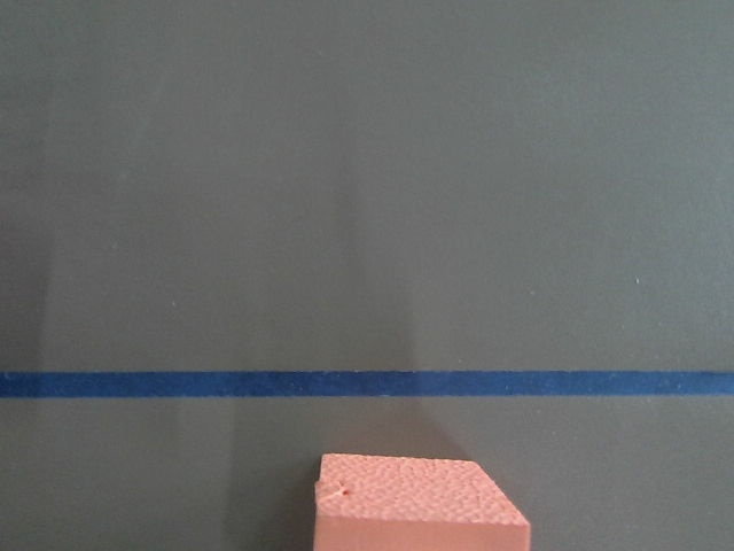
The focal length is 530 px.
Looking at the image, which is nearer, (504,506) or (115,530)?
(504,506)

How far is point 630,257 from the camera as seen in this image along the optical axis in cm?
21.3

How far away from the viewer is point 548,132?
0.215 m

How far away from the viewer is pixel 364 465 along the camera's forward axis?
190mm

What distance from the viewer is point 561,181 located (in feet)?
0.701

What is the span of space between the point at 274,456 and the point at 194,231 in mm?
91

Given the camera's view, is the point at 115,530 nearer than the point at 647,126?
Yes

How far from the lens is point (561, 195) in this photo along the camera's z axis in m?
0.213

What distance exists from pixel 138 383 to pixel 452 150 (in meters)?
0.150

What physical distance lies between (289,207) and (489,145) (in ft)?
0.272

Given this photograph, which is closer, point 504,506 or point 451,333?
point 504,506

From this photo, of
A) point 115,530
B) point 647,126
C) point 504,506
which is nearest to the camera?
point 504,506

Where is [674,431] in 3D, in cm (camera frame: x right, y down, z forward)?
(12.2, 6.0, 21.0)

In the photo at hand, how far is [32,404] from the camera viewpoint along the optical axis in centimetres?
19.7

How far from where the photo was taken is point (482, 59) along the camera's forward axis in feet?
0.706

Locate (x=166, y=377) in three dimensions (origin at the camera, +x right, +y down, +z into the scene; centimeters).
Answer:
(-7.5, 3.7, 20.0)

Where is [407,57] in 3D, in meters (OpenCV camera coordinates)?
(0.016, -0.088, 0.213)

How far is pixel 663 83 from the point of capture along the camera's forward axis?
0.219 metres

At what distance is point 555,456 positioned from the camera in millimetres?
207

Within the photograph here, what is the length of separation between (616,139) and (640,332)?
0.256 feet

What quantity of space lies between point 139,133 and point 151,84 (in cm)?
2.0

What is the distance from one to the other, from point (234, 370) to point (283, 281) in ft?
0.125

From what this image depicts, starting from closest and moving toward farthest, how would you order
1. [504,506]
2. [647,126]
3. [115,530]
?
[504,506], [115,530], [647,126]
